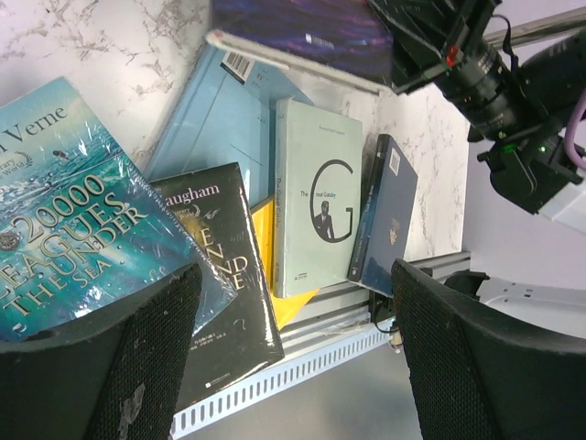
the surface at (493, 181) distance to camera:
0.37 m.
the surface at (458, 350) vs the surface at (216, 253) nearer camera:
The surface at (458, 350).
3D distance between the surface at (267, 365) and the surface at (472, 363):
0.34 m.
the surface at (472, 363) camera depth:
0.08 m.
the surface at (267, 365) z distance from camera:
0.38 m.
direct distance the surface at (458, 350)–the surface at (216, 253):
0.28 m.
camera range to the surface at (178, 40):
0.34 m.
